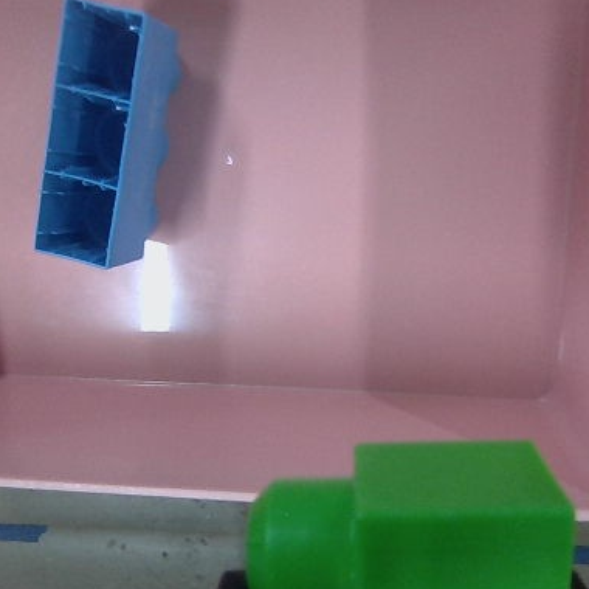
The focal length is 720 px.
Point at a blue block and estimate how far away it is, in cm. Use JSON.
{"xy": [117, 64], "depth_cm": 29.3}
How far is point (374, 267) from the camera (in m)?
0.335
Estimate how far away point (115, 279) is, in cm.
34.6
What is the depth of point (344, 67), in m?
0.316
